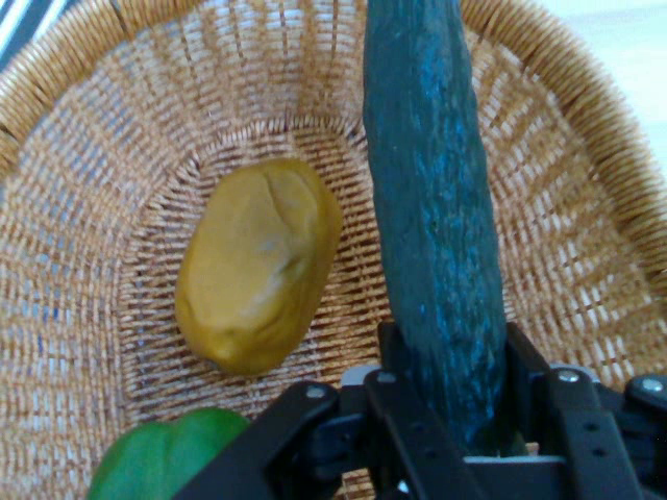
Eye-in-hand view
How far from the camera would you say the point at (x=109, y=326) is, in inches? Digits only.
11.1
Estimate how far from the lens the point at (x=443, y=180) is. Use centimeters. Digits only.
15.5
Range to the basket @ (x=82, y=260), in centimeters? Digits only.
28.7
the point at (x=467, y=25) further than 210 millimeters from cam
yes
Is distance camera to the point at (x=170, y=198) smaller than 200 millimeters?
no
